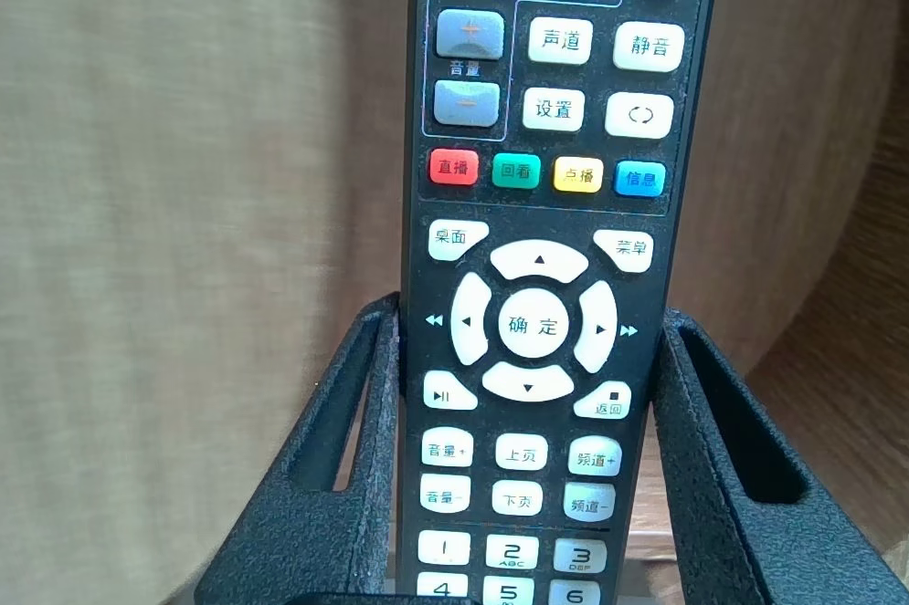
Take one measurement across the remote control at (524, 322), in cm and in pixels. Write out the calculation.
True span ~ 4.6 cm
Edge pixels: (401, 319), (659, 327)
Span in pixels = sqrt((659 - 401)**2 + (327 - 319)**2) = 258 px
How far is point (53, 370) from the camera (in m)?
0.144
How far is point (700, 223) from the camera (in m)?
0.236
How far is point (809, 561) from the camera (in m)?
0.067
